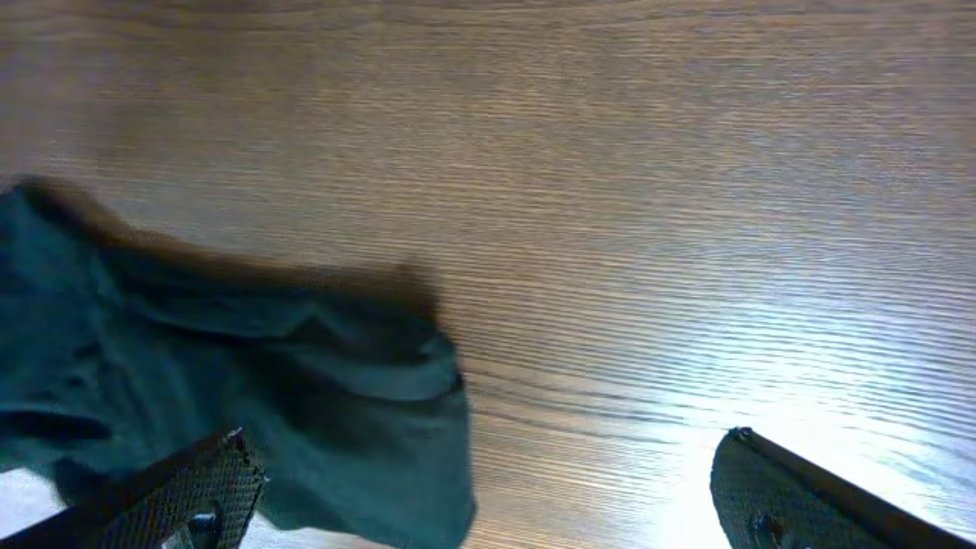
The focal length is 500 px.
Input: How far ahead along the tool axis is the black garment @ (157,353) from the TCP (millimeters)? Tell me briefly.
Output: About 113 mm, forward only.
Input: L/R offset to the black garment @ (157,353) from the tips (millimeters)? Tell me briefly.
Output: It comes to 147 mm left.
